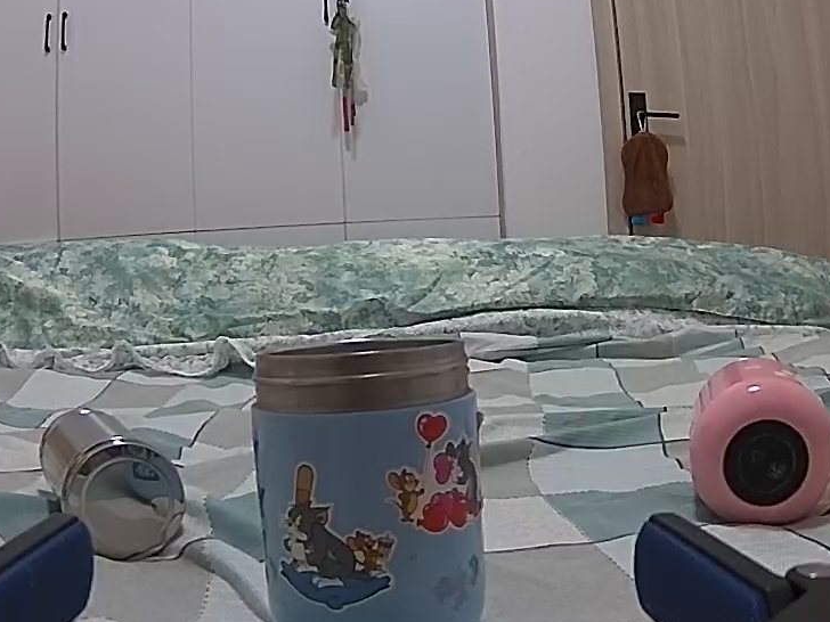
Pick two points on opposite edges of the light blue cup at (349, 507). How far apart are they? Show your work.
Physical span ≈ 7.7 cm
Edge pixels: (262, 515), (482, 495)
Span in the image = √((482 − 262)² + (515 − 495)²) = 221 px
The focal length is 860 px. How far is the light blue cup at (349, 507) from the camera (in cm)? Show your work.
Depth = focal length × physical span ÷ span in the image = 860 × 7.7 ÷ 221 = 30.0 cm
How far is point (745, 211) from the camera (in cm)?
232.8
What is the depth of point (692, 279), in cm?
116.8
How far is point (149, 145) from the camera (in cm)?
241.0
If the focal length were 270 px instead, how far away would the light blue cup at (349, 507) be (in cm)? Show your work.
Depth = focal length × physical span ÷ span in the image = 270 × 7.7 ÷ 221 = 9.4 cm
